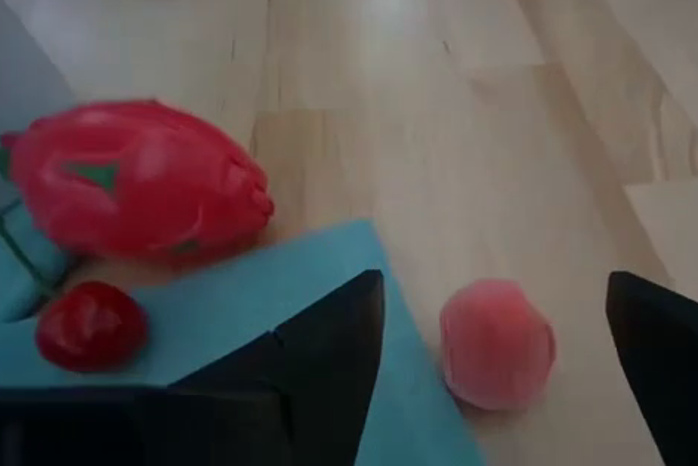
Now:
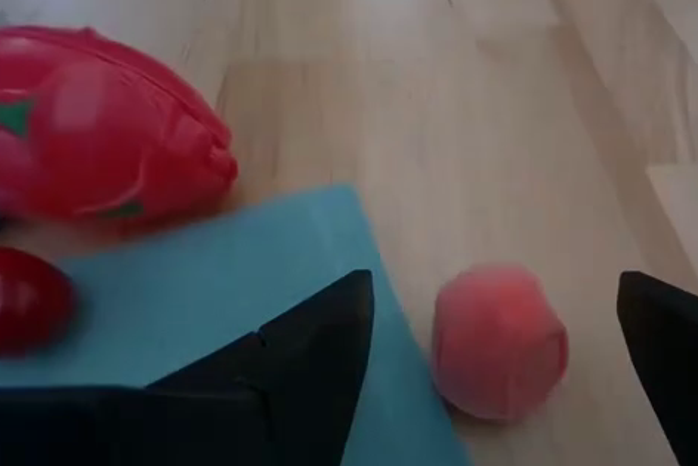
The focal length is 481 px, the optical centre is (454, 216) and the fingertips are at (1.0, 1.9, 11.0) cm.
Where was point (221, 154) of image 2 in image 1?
[260, 195]
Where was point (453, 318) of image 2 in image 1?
[458, 324]
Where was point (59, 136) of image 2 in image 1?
[139, 189]
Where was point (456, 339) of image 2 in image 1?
[461, 342]
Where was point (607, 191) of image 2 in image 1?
[589, 210]
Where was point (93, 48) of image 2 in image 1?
[160, 115]
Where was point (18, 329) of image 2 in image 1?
[106, 348]
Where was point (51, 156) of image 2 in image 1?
[131, 205]
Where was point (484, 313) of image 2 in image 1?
[484, 319]
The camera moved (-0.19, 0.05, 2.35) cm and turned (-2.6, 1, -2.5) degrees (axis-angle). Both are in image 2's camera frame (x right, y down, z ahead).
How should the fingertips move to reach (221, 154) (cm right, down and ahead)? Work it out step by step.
Same point in image 1: (260, 195)
Lens distortion: small
Without the rotation = (260, 195) rotated by (2.6, -1, 2.5) degrees = (251, 164)
Parallax in x = 251 − 221 = 30 px
Pixels from centre = 251 − 454 = -203 px
Depth = (focal length × move right − pixels from centre × move ahead) / parallax = (481 × (-0.19) − (-203) × 2.35) / 30 = (-91.39 − (-477.05)) / 30 = 385.66 / 30 = 12.9 cm
Right of the camera = (x − centre x) × depth / focal length = (221 − 454) × 12.9 / 481 = -6.2 cm
Down from the camera = (y − centre y) × depth / focal length = (154 − 216) × 12.9 / 481 = -1.7 cm
From the fingertips = (right, down, depth) − fingertips = (-6.2, -1.7, 12.9) − (1.0, 1.9, 11.0) = (-7.2, -3.6, 1.9) cm
If I closed now, would that point be between the fingertips? no
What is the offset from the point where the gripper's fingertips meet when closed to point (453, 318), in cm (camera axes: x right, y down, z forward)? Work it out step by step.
Same point in image 1: (458, 324)
Lens distortion: small
Without the rotation = (458, 324) rotated by (2.6, -1, 2.5) degrees = (445, 301)
Parallax in y = 301 − 318 = -17 px
Pixels from centre = 301 − 216 = 85 px
Depth = (focal length × move down − pixels from centre × move ahead) / parallax = (481 × 0.05 − 85 × 2.35) / (-17) = (24.05 − 199.75) / (-17) = -175.7 / (-17) = 10.3 cm
Right of the camera = (x − centre x) × depth / focal length = (453 − 454) × 10.3 / 481 = 0.0 cm
Down from the camera = (y − centre y) × depth / focal length = (318 − 216) × 10.3 / 481 = 2.2 cm
From the fingertips = (right, down, depth) − fingertips = (0.0, 2.2, 10.3) − (1.0, 1.9, 11.0) = (-1.0, 0.3, -0.7) cm
If I closed now, would that point be between the fingertips? yes
